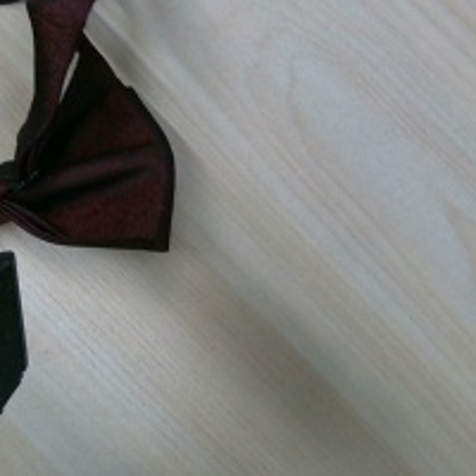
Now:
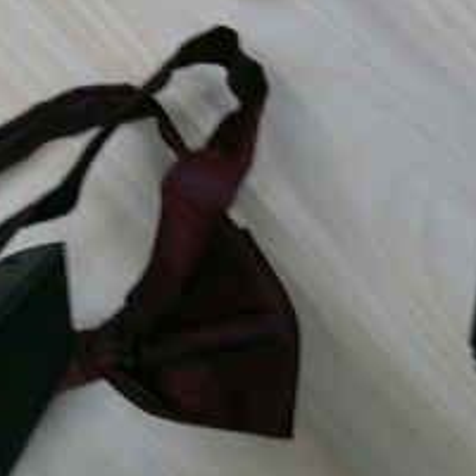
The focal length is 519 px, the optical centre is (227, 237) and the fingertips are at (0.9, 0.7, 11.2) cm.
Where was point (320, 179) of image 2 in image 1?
[197, 45]
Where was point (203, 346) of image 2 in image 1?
[88, 177]
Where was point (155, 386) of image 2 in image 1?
[48, 217]
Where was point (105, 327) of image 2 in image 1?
[3, 171]
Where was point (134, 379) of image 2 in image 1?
[27, 208]
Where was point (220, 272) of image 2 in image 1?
[102, 115]
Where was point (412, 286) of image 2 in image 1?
[281, 133]
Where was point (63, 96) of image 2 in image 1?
out of view
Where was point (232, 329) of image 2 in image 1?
[112, 161]
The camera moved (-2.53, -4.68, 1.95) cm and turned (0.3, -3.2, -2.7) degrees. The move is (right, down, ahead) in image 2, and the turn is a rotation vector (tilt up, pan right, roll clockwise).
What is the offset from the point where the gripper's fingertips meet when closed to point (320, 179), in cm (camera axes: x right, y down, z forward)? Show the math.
Match in image 1: (197, 45)
Lens distortion: small
With the camera's turn undone = (197, 45) rotated by (-0.3, 3.2, 2.7) degrees = (235, 48)
Disparity in y = 48 - 179 = -131 px
Pixels from centre = 48 - 237 = -189 px
Depth = (focal length · move down - pixels from centre · move ahead) / disparity = (519 · (-4.68) - (-189) · 1.95) / (-131) = (-2428.92 - (-368.55)) / (-131) = -2060.37 / (-131) = 15.7 cm
Right of the camera = (x - centre x) · depth / focal length = (320 - 227) · 15.7 / 519 = 2.8 cm
Down from the camera = (y - centre y) · depth / focal length = (179 - 237) · 15.7 / 519 = -1.8 cm
From the fingertips = (right, down, depth) - fingertips = (2.8, -1.8, 15.7) - (0.9, 0.7, 11.2) = (1.9, -2.5, 4.5) cm
Between the fingers? no
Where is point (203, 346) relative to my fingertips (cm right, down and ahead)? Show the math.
Match in image 1: (88, 177)
Lens distortion: small
With the camera's turn undone = (88, 177) rotated by (-0.3, 3.2, 2.7) degrees = (122, 175)
Disparity in y = 175 - 346 = -171 px
Pixels from centre = 175 - 237 = -62 px
Depth = (focal length · move down - pixels from centre · move ahead) / disparity = (519 · (-4.68) - (-62) · 1.95) / (-171) = (-2428.92 - (-120.9)) / (-171) = -2308.02 / (-171) = 13.5 cm
Right of the camera = (x - centre x) · depth / focal length = (203 - 227) · 13.5 / 519 = -0.6 cm
Down from the camera = (y - centre y) · depth / focal length = (346 - 237) · 13.5 / 519 = 2.8 cm
From the fingertips = (right, down, depth) - fingertips = (-0.6, 2.8, 13.5) - (0.9, 0.7, 11.2) = (-1.5, 2.1, 2.3) cm
Between the fingers? no
